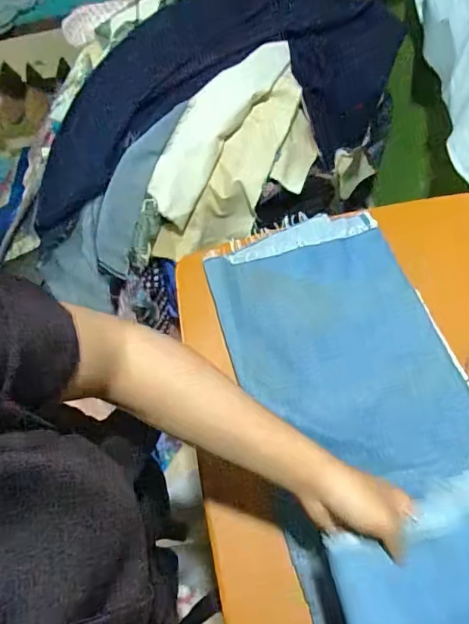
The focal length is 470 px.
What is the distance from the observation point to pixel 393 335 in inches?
24.08

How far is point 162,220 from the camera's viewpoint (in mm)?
877

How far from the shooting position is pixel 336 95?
3.066ft

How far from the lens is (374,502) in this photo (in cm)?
37.8

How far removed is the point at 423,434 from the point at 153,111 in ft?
2.34

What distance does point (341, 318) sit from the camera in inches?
24.75

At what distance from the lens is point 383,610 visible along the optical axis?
39.2 centimetres

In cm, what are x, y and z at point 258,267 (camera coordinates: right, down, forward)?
(3.4, -6.2, 66.7)

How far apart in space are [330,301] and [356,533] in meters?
0.32

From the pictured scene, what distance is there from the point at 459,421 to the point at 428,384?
56mm

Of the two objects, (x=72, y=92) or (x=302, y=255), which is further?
(x=72, y=92)

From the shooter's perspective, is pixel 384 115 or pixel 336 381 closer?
pixel 336 381

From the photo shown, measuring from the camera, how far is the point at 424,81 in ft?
3.49

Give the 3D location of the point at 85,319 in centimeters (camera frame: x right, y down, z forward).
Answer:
(-11.2, 0.5, 35.6)

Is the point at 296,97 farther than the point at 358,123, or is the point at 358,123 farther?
the point at 358,123

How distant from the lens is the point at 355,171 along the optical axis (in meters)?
1.15

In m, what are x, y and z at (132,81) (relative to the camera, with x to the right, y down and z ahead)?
(-0.193, -0.435, 0.888)

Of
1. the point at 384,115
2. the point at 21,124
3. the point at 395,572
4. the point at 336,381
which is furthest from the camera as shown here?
the point at 21,124

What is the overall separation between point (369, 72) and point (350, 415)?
0.71 metres

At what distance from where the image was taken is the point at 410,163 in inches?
47.73

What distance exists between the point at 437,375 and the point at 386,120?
2.346 feet

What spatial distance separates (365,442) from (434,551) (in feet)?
0.58

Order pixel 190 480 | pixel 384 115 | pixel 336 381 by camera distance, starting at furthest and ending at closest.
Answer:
pixel 190 480 → pixel 384 115 → pixel 336 381
